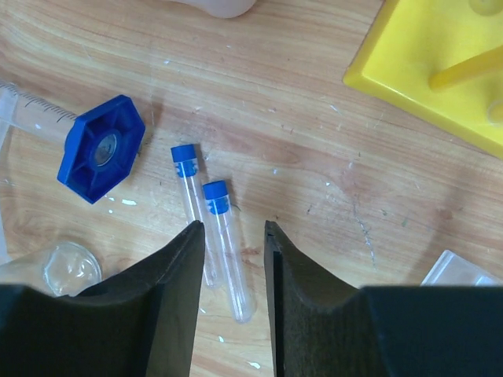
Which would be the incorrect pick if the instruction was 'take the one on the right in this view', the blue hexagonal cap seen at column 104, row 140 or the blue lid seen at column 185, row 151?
the blue hexagonal cap

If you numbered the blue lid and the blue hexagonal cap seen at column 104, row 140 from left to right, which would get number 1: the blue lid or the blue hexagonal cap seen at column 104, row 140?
the blue hexagonal cap

